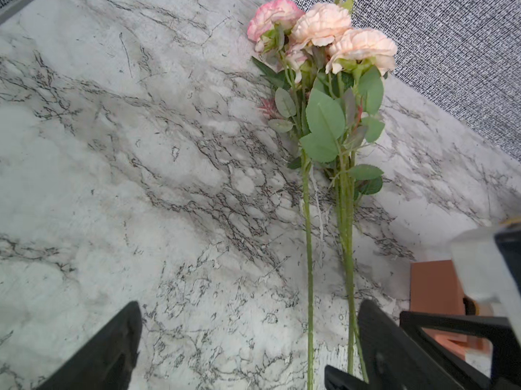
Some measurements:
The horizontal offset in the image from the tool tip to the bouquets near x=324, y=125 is 79 mm to the right.
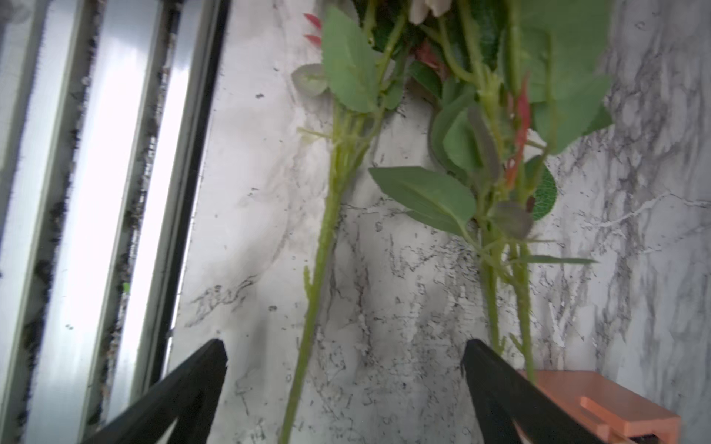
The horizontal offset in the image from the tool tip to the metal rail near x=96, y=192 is 121 mm to the left.
